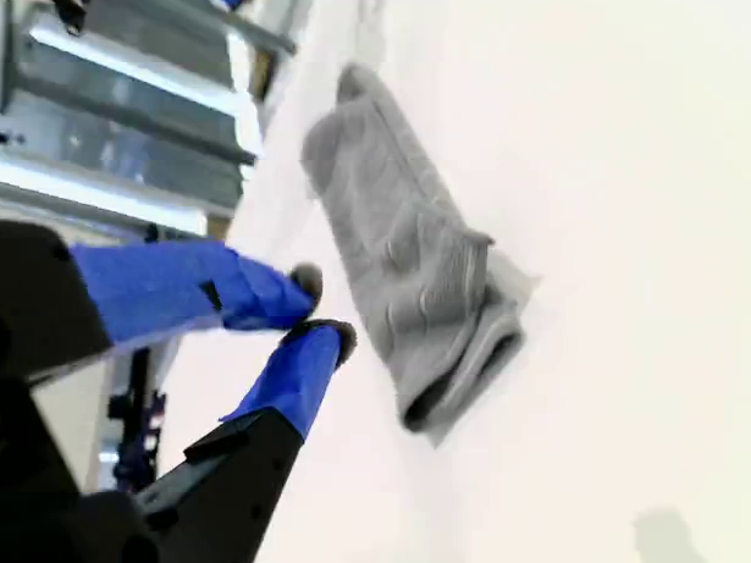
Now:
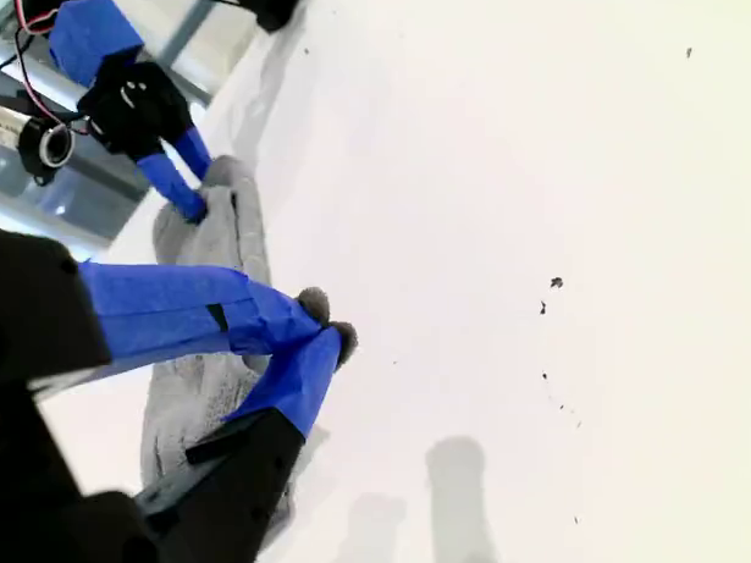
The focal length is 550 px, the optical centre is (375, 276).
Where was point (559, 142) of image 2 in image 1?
out of view
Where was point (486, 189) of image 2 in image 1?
[726, 62]
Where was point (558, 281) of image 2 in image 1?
out of view
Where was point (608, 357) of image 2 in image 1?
out of view
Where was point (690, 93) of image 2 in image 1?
out of view
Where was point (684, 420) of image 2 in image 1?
out of view
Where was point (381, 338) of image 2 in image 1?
[630, 230]
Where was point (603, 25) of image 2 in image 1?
out of view
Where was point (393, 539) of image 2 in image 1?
[709, 401]
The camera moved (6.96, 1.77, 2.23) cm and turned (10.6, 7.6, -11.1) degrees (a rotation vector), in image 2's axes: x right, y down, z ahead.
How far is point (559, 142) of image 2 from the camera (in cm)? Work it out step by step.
Match in image 1: out of view, so can't triangulate
Depth by eye ≈ 19.3 cm
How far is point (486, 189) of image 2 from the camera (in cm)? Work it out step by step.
Match in image 1: (726, 62)
Lens distortion: small
Without the rotation = (726, 62) rotated by (-10.6, -7.6, 11.1) degrees = (641, 239)
Disparity in x = 641 - 486 = 155 px
Pixels from centre = 641 - 375 = 266 px
Depth = (focal length * move right - pixels from centre * move ahead) / disparity = (550 * 6.96 - 266 * 2.23) / 155 = (3828 - 593.18) / 155 = 3234.82 / 155 = 20.9 cm
